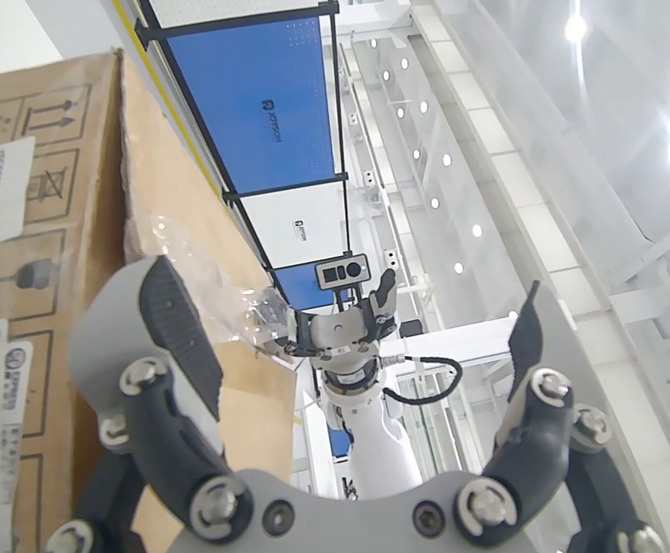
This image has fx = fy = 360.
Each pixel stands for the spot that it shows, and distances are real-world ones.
What's the as-the-crow-flies distance from the spot at (107, 325) to the spot at (624, 345)? Answer in a sentence.
I'd say 565.5 cm.
What's the depth to the spot at (42, 291)? Tell me briefly.
Approximately 12.2 cm.
Where along the depth axis is the spot at (0, 459), counting from the camera? Answer in a sentence.
It's roughly 10.4 cm from the lens.
Estimate depth: the spot at (215, 29). Tell me briefly.
Approximately 206.1 cm.
What distance separates the spot at (364, 203) from the spot at (215, 29)? Tell me briefly.
Looks like 488.7 cm.
